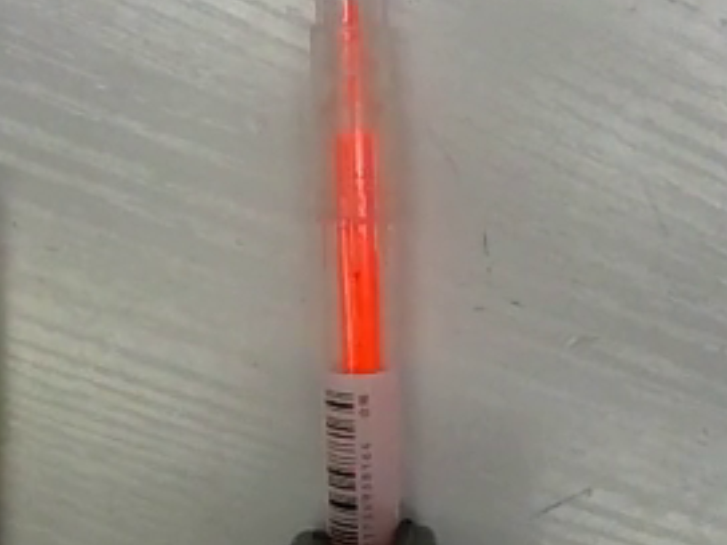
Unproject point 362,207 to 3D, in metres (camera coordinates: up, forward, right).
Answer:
(0.008, 0.135, 0.000)

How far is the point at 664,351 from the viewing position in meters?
0.138

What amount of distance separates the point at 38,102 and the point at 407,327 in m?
0.054

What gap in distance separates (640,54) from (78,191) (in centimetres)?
7.2

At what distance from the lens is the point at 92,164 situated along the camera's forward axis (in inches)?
5.40

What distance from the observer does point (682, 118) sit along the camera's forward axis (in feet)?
0.438

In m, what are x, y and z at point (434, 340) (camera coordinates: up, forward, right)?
(-0.009, 0.139, 0.009)

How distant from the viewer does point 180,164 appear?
0.137 metres

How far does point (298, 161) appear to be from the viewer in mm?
136

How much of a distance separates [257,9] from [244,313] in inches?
1.48

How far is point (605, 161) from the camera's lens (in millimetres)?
135

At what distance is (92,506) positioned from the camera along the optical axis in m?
0.145

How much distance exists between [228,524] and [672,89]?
3.21 inches

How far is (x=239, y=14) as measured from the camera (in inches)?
5.27

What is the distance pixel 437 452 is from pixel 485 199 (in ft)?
0.113

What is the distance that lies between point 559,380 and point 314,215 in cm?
3.9

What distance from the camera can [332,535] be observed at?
5.42 inches

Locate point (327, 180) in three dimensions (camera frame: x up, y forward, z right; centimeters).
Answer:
(1.1, 13.6, -0.4)
